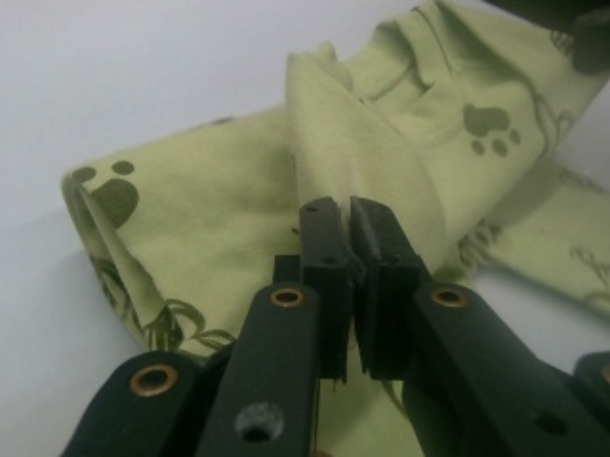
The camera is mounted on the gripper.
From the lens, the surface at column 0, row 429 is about 12.3 cm away.
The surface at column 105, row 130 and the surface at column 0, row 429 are 14.8 cm apart.
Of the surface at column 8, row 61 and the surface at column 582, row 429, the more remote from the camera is the surface at column 8, row 61.
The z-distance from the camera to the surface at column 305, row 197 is 13.1 cm.
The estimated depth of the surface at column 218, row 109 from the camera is 24.2 cm.
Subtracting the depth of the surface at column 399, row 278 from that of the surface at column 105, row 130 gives 13.6 cm.
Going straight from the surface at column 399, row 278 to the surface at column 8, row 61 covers 27.9 cm.
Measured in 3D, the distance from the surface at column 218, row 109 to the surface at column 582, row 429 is 23.1 cm.
